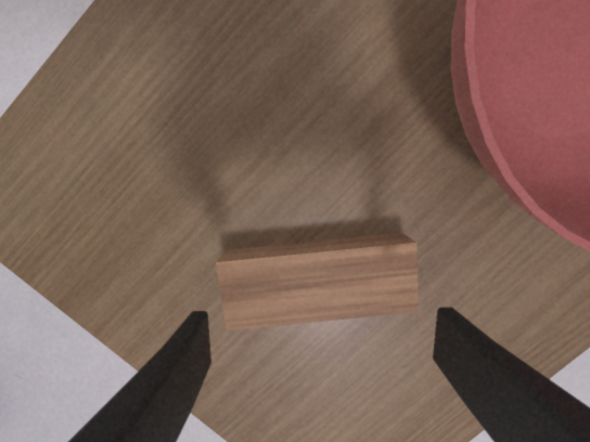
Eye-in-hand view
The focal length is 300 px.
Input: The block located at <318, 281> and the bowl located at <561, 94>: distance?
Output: 6.5 in
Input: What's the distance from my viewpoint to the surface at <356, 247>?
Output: 6.2 in
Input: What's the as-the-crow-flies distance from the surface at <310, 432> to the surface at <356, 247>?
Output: 5.5 in
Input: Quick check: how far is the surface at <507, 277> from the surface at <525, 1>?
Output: 5.9 in
